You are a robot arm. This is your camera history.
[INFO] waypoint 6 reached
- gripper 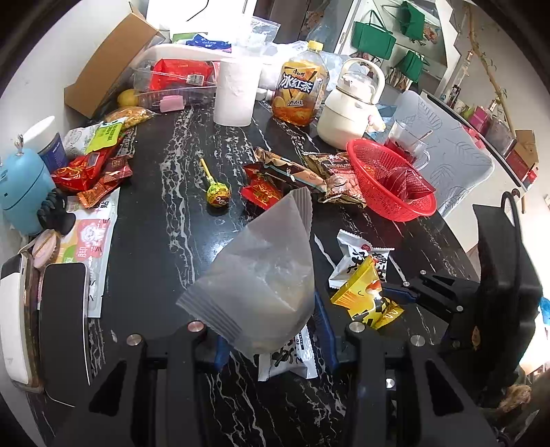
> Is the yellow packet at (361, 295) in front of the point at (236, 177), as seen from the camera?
Yes
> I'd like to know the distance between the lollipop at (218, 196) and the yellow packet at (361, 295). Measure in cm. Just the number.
17.2
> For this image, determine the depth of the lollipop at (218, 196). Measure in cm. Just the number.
21.8
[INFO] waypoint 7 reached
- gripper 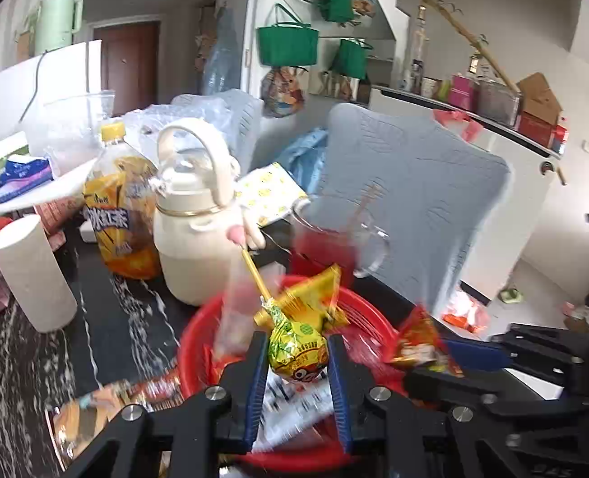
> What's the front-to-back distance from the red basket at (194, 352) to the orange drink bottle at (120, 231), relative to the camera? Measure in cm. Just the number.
8.5
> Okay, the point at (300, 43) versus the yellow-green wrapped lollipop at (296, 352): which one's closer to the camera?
yellow-green wrapped lollipop at (296, 352)
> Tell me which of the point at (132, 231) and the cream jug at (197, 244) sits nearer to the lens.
cream jug at (197, 244)
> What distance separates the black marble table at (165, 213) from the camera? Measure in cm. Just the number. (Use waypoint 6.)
21.3
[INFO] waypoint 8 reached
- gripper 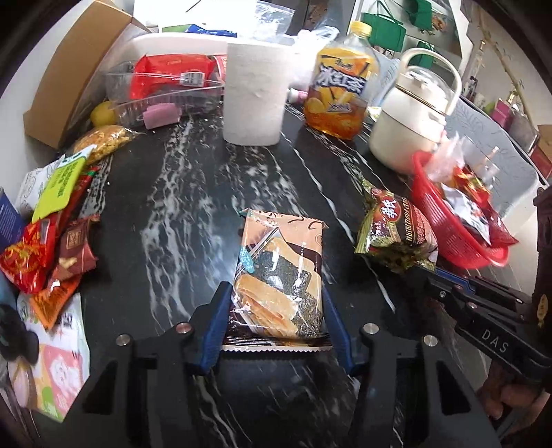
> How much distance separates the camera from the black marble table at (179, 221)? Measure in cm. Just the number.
16.3
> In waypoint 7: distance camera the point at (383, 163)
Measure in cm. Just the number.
57.9
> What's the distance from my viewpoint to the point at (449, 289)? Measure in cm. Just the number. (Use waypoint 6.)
14.3
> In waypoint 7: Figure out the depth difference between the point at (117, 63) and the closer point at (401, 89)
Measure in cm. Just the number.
99.9
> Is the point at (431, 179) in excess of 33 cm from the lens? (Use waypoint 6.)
Yes
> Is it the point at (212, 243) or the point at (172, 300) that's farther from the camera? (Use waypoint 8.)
point at (212, 243)
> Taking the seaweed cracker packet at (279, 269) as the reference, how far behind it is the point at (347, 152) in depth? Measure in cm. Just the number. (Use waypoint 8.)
16.4
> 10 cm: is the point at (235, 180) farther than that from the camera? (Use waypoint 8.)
Yes
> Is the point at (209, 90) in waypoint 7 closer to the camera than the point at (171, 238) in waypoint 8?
No
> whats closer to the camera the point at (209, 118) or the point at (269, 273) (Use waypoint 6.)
point at (269, 273)
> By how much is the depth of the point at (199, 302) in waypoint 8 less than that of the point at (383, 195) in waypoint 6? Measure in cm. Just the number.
11.8
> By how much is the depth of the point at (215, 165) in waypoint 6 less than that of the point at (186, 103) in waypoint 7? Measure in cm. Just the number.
43.1
